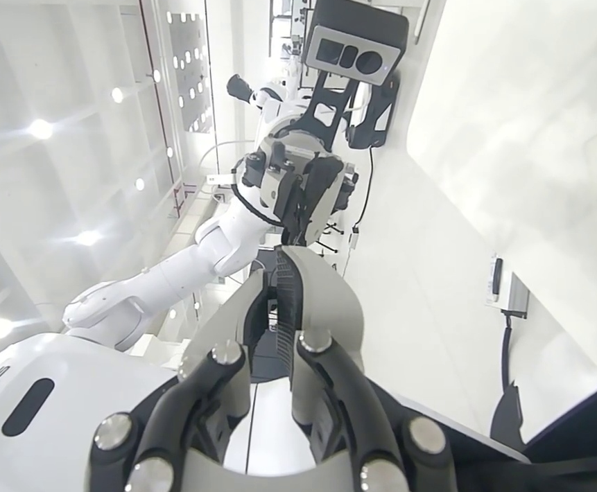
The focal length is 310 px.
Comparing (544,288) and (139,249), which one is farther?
(139,249)

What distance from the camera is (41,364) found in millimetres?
365

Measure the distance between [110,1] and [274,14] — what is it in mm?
2825

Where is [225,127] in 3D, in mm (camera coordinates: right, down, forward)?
(-1673, -2615, 6977)

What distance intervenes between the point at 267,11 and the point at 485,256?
6.483 metres

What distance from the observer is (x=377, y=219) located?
311.8 centimetres

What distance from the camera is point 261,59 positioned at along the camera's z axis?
6.344 meters

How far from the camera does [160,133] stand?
669.0cm

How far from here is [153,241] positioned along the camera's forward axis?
634.4cm

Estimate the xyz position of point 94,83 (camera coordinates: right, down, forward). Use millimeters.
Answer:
(-3425, -2691, 5053)

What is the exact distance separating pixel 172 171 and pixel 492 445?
767.5 cm

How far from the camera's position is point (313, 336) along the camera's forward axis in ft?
0.284

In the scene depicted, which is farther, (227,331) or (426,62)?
(426,62)

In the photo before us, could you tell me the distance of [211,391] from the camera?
75 millimetres

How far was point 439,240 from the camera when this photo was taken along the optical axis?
1860 millimetres

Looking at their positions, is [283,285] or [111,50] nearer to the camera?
[283,285]

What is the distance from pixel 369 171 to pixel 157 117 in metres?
5.258

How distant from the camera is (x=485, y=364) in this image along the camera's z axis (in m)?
1.351

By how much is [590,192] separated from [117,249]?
21.244 ft

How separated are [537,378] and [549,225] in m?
0.551

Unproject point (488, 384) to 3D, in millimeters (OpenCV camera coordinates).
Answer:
(778, 581, 1320)

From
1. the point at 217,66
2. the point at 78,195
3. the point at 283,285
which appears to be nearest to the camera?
the point at 283,285

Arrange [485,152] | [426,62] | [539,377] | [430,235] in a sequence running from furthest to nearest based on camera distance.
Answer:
[426,62]
[430,235]
[539,377]
[485,152]
